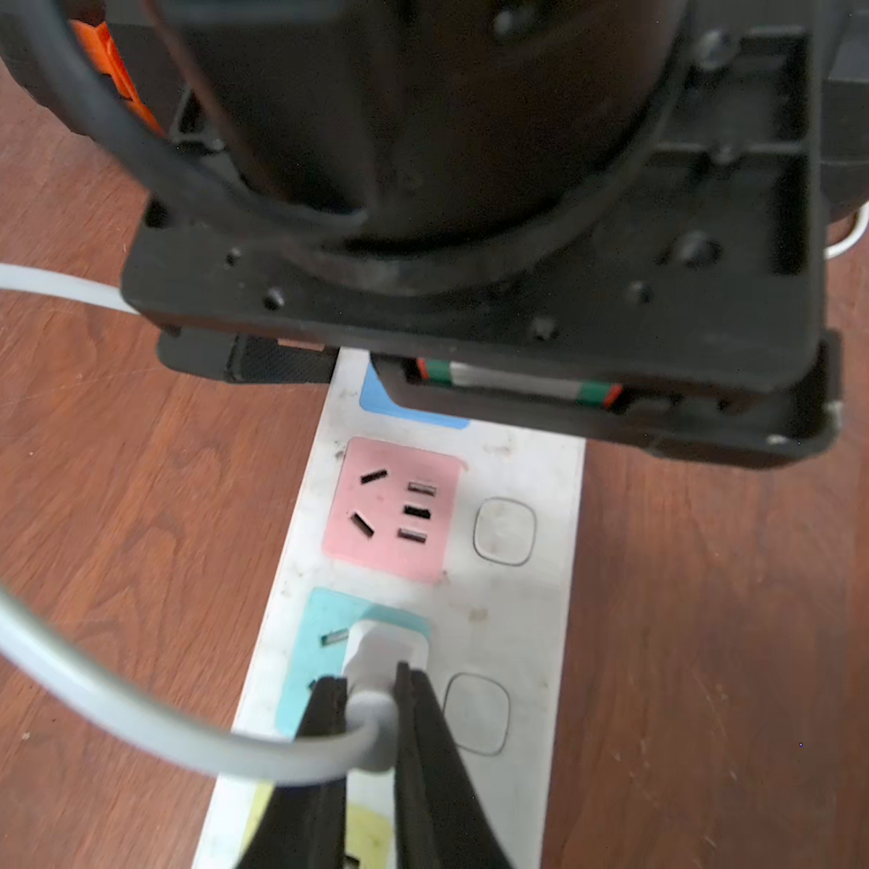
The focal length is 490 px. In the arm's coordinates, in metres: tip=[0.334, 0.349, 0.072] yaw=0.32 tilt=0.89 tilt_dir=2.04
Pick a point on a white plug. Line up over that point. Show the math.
White plug: pixel (366, 662)
Spot straight below the gripper: (382, 708)
Error right in the picture ≈ -0.002 m
Error up in the picture ≈ 0.008 m
Picture right, in the arm's axes = (cos(yaw), sin(yaw)) = (cos(0.32), sin(0.32)) = (0.949, 0.315)
Picture up, in the arm's axes = (-sin(yaw), cos(yaw)) = (-0.315, 0.949)
Move = error right · picture right + error up · picture up = -0.002 · (0.949, 0.315) + 0.008 · (-0.315, 0.949) = (-0.004, 0.007) m
Target = tip + move = (0.334, 0.349) + (-0.004, 0.007) = (0.330, 0.356) m
Length of the move = √((-0.004)² + 0.007²) = 0.008 m
Lined up already (within 0.02 m)? 0.008 < 0.02, so yes
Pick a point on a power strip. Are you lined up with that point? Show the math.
Power strip: pixel (487, 605)
Spot straight below the gripper: (382, 708)
Error right in the picture ≈ 0.022 m
Error up in the picture ≈ 0.020 m
Picture right, in the arm's axes = (cos(yaw), sin(yaw)) = (cos(0.32), sin(0.32)) = (0.949, 0.315)
Picture up, in the arm's axes = (-sin(yaw), cos(yaw)) = (-0.315, 0.949)
Move = error right · picture right + error up · picture up = 0.022 · (0.949, 0.315) + 0.020 · (-0.315, 0.949) = (0.015, 0.026) m
Target = tip + move = (0.334, 0.349) + (0.015, 0.026) = (0.349, 0.375) m
Length of the move = √(0.015² + 0.026²) = 0.030 m
Lined up (within 0.02 m)? 0.030 ≥ 0.02, so no
